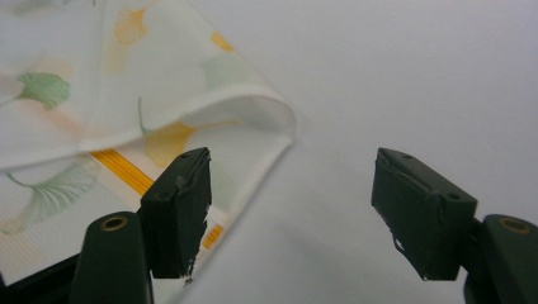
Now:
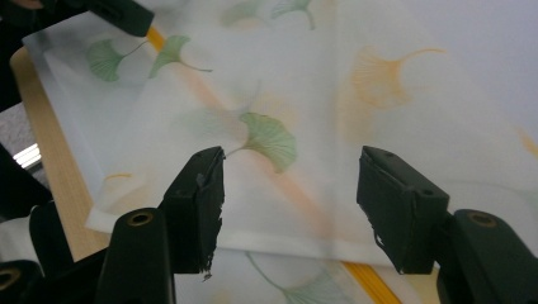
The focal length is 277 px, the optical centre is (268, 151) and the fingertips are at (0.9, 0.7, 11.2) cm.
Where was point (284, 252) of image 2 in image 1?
[41, 161]
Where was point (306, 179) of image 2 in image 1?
[73, 109]
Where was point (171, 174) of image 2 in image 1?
out of view
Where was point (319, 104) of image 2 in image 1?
[94, 57]
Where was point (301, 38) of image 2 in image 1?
[85, 14]
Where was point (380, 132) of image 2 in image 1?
[131, 62]
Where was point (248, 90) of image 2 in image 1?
[31, 58]
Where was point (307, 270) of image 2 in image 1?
[59, 167]
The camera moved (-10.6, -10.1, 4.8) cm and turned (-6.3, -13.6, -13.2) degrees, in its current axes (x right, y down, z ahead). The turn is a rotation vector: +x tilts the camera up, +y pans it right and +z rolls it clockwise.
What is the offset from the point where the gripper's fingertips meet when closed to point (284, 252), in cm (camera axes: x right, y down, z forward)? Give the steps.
Match in image 1: (41, 161)
Lens distortion: small
With the camera's turn undone = (41, 161) rotated by (6.3, 13.6, 13.2) degrees = (139, 93)
Parallax in y = 93 − 252 = -159 px
Pixels from centre = 93 − 151 = -58 px
Depth = (focal length × move down − pixels from centre × move ahead) / parallax = (277 × (-10.1) − (-58) × 4.8) / (-159) = (-2797.7 − (-278.4)) / (-159) = -2519.3 / (-159) = 15.8 cm
Right of the camera = (x − centre x) × depth / focal length = (284 − 268) × 15.8 / 277 = 0.9 cm
Down from the camera = (y − centre y) × depth / focal length = (252 − 151) × 15.8 / 277 = 5.8 cm
Offset = (right, down, depth) − fingertips = (0.9, 5.8, 15.8) − (0.9, 0.7, 11.2) = (0.0, 5.1, 4.6) cm
Would closing now pinch that exact spot? no
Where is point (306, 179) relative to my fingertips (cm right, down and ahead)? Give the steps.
Match in image 1: (73, 109)
Lens distortion: small
With the camera's turn undone = (73, 109) rotated by (6.3, 13.6, 13.2) degrees = (170, 51)
Parallax in x = 170 − 306 = -136 px
Pixels from centre = 170 − 268 = -98 px
Depth = (focal length × move right − pixels from centre × move ahead) / parallax = (277 × (-10.6) − (-98) × 4.8) / (-136) = (-2936.2 − (-470.4)) / (-136) = -2465.8 / (-136) = 18.1 cm
Right of the camera = (x − centre x) × depth / focal length = (306 − 268) × 18.1 / 277 = 2.5 cm
Down from the camera = (y − centre y) × depth / focal length = (179 − 151) × 18.1 / 277 = 1.8 cm
Offset = (right, down, depth) − fingertips = (2.5, 1.8, 18.1) − (0.9, 0.7, 11.2) = (1.6, 1.1, 6.9) cm
Would closing now pinch that exact spot? no
